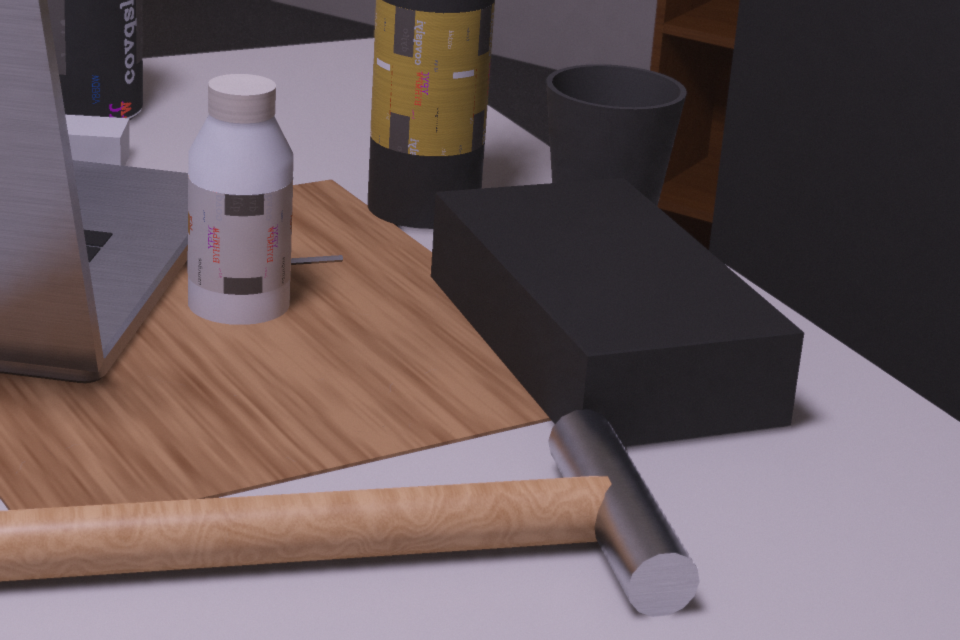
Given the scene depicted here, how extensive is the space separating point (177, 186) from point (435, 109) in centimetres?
14.1

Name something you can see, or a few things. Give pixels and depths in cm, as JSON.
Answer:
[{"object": "cup", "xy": [613, 129], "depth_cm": 98.6}, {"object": "box", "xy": [614, 310], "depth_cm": 83.9}]

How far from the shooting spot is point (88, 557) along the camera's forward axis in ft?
2.295

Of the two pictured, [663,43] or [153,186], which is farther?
[663,43]

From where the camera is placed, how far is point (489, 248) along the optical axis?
0.892 metres

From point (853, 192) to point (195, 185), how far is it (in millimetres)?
634

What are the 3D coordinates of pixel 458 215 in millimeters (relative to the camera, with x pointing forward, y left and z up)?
(926, 10, 49)

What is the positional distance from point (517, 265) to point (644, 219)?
0.088 m

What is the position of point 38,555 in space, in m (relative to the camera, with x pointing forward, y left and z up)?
(0.695, 0.154, -0.082)

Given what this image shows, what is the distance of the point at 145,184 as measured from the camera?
3.365 ft

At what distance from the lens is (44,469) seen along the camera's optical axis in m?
0.777

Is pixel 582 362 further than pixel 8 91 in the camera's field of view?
Yes

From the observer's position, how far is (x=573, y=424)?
0.791 m

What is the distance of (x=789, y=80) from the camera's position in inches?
56.55

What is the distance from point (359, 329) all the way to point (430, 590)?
217mm

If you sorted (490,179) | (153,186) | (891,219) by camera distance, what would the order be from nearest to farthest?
(153,186) < (490,179) < (891,219)

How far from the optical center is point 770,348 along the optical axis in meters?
0.830

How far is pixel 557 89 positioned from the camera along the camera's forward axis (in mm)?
1026
